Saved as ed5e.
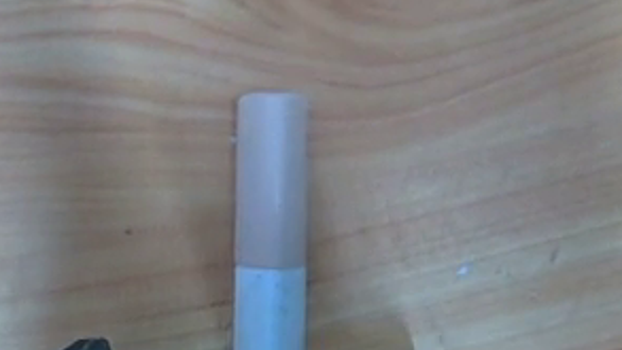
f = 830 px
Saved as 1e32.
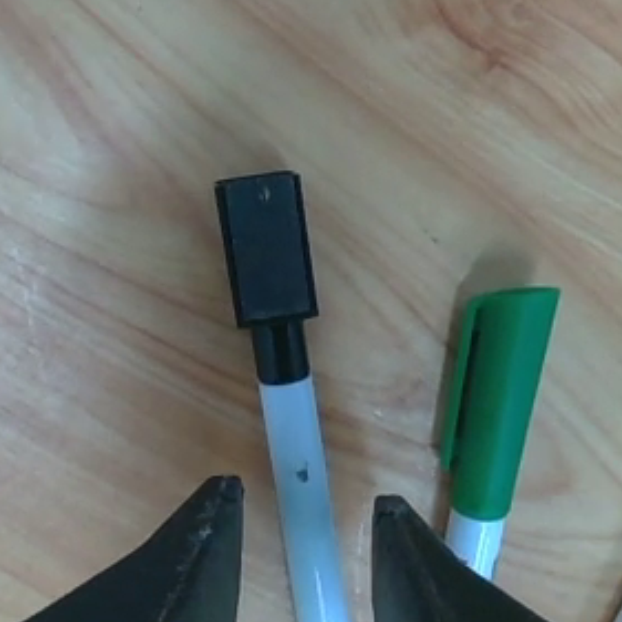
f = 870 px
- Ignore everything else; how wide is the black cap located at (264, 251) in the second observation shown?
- roughly 1.3 centimetres
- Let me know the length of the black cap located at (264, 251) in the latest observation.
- Somewhere around 3.3 centimetres.
